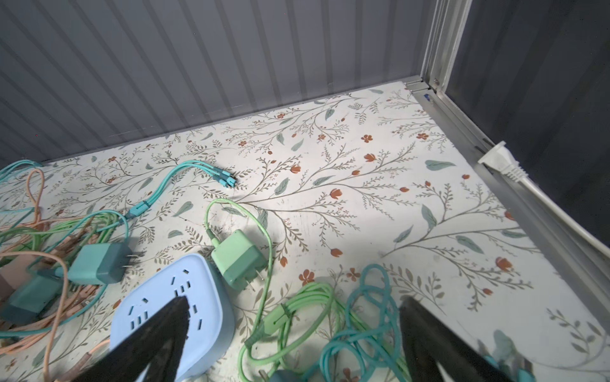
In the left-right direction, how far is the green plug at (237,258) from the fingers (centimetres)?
About 5.5cm to the left, I think.
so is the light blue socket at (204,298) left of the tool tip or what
yes
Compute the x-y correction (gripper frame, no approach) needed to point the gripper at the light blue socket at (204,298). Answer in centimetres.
Go 7.9cm to the left and 8.5cm down.
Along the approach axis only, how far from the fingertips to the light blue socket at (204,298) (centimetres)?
7.0cm.
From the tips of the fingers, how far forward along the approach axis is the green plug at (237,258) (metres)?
Around 0.102m forward.
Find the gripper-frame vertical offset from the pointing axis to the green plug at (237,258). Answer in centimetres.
Shift 7.1cm down.
